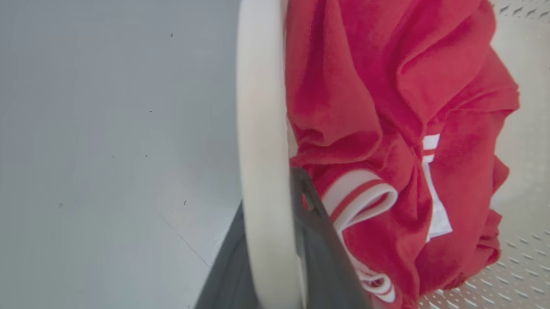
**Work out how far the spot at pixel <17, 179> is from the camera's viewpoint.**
23.5 cm

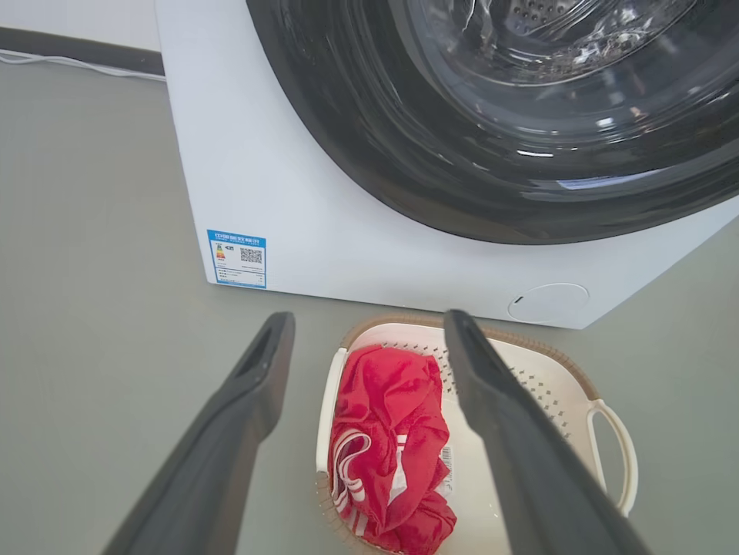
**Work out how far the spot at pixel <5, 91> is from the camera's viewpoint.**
69.4 cm

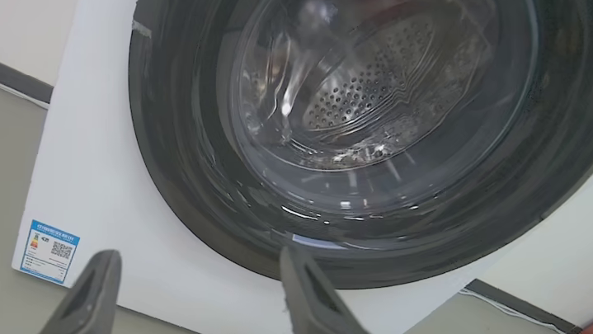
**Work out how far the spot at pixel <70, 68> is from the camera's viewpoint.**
37.3 cm

